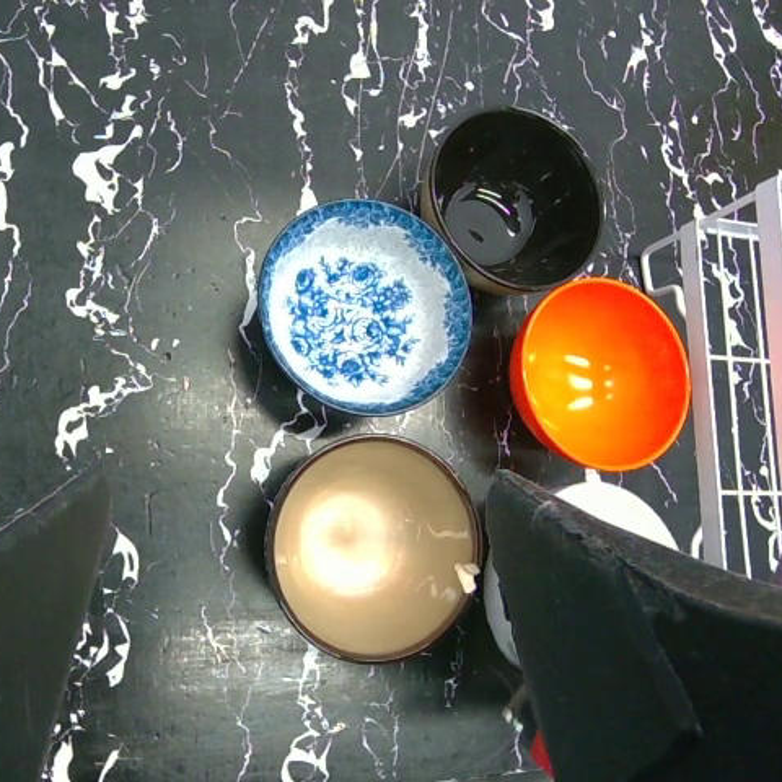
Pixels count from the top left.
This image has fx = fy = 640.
(1) Looking at this photo, what's the depth of the blue-and-white bowl seen at (364, 289) in mm?
Solution: 383 mm.
(2) which way to nudge the arm for the red-orange bowl seen at (598, 362), left or right
Solution: Right.
(3) how far left or right do the fingers have to go to be in line with the dish rack seen at (779, 326)
Give it in mm.
Solution: Right by 260 mm.
(4) The blue-and-white bowl seen at (364, 289), left of the hand or right of it?
Solution: Right.
(5) Of the tan bowl seen at (373, 528) and the black bowl seen at (512, 191), which do my fingertips lie closer to?
Solution: The tan bowl.
(6) By how much should the gripper move forward to bring its tips level with the red-orange bowl seen at (598, 362) in mm?
Solution: 193 mm.
